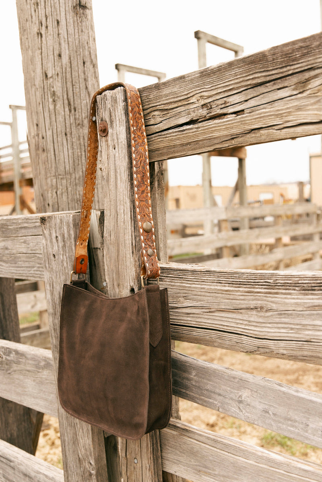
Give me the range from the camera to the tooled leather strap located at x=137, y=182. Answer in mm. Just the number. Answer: 1402
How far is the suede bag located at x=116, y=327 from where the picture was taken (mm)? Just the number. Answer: 1394
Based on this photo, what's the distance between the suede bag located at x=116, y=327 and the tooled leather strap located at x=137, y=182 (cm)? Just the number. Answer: 32.9
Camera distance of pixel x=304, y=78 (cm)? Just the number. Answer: 132.2
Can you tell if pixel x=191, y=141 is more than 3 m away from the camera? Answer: nope
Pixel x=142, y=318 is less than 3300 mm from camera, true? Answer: yep
